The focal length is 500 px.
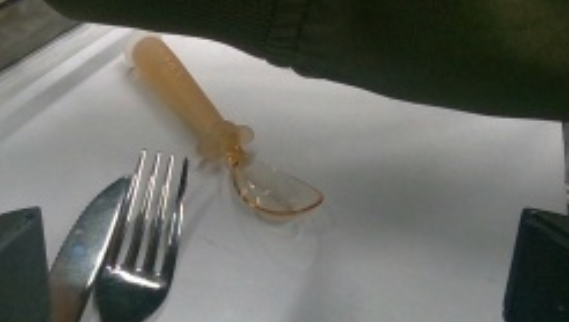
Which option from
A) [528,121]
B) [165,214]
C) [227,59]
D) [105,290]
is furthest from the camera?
[528,121]

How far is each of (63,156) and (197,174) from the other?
0.054 m

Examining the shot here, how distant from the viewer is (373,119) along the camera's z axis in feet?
0.857

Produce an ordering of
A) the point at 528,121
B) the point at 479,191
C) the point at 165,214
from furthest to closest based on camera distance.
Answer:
the point at 528,121, the point at 479,191, the point at 165,214

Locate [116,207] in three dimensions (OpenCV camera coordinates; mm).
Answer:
(-62, 17, 179)

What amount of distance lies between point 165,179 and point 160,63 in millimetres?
66

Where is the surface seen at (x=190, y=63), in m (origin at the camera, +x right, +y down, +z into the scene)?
(-0.049, -0.050, 0.261)

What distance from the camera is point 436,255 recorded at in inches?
7.90

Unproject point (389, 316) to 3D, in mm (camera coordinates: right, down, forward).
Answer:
(36, 54, 174)

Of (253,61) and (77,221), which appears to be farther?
(253,61)

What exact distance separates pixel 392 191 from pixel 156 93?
0.382 ft

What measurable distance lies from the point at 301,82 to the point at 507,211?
11.7cm

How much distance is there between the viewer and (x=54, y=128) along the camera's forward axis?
0.202 metres

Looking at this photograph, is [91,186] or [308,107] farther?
[308,107]

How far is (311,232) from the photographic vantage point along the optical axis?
194mm

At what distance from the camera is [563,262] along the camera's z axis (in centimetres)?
8.1

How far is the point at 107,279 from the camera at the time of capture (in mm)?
155

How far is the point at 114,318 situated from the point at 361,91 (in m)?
0.182

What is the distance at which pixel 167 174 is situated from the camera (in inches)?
7.79

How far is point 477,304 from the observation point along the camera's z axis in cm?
18.7

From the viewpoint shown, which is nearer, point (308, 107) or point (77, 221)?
point (77, 221)

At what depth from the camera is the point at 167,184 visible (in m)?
0.194
